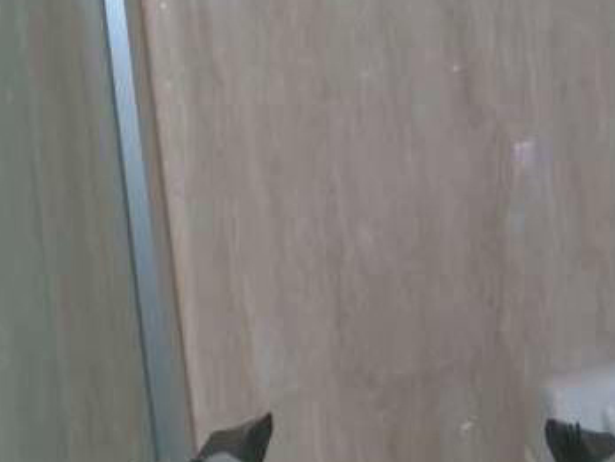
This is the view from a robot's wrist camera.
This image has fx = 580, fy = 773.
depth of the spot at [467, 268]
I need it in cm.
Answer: Depth: 62.3 centimetres.
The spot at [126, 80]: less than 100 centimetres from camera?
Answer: yes
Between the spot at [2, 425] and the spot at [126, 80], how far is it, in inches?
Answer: About 12.6 inches.
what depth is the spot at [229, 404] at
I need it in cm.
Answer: The depth is 65.2 centimetres.
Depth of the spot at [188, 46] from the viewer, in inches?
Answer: It's about 27.3 inches away.
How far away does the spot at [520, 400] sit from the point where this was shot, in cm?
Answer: About 60.1 centimetres.
